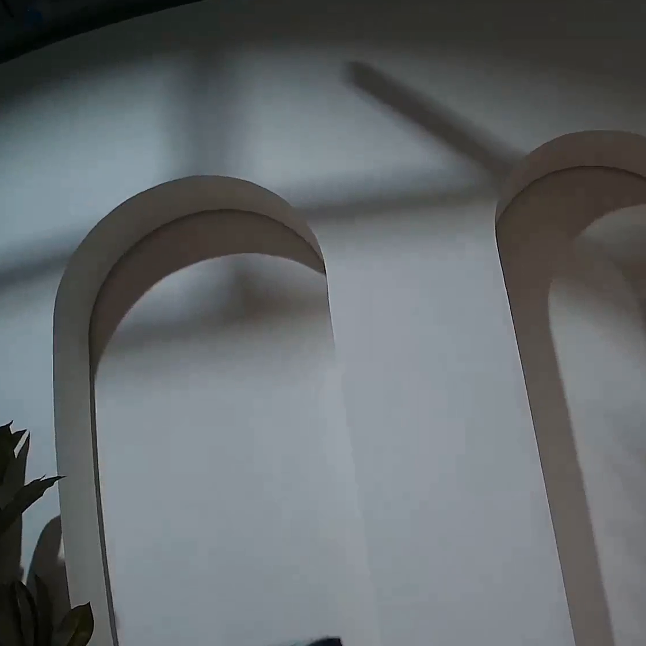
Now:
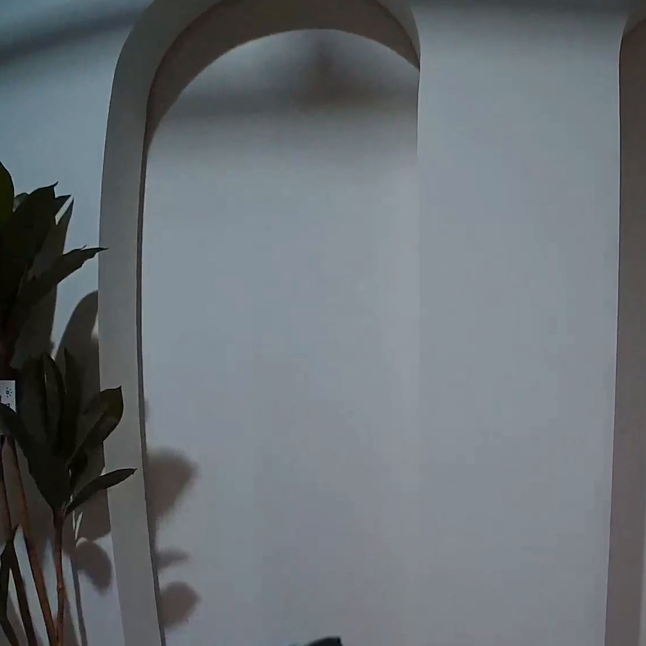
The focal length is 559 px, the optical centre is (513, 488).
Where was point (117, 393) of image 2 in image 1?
[86, 609]
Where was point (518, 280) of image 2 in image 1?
[443, 443]
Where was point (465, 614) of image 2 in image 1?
out of view
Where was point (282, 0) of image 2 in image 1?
[197, 232]
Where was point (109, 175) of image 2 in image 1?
[59, 408]
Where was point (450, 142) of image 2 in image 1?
[363, 337]
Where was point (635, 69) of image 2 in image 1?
[515, 242]
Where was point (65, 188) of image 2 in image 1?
[20, 424]
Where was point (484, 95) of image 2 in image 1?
[385, 292]
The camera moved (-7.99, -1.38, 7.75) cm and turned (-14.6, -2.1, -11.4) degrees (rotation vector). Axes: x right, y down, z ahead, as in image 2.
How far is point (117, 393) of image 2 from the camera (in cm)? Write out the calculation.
In image 1: (86, 609)
Lens distortion: too large to triangulate
Depth by eye: about 122.4 cm
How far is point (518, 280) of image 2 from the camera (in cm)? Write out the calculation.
In image 1: (443, 443)
Lens distortion: small
With the camera's turn undone = (443, 443) rotated by (14.6, 2.1, 11.4) degrees = (486, 283)
Shift in x = 486 - 518 = -32 px
Pixels from centre = 486 - 513 = -27 px
Depth = (focal length * move right - pixels from centre * move ahead) / shift = (559 * (-7.99) - (-27) * 7.75) / (-32) = (-4466.41 - (-209.25)) / (-32) = -4257.16 / (-32) = 133.0 cm
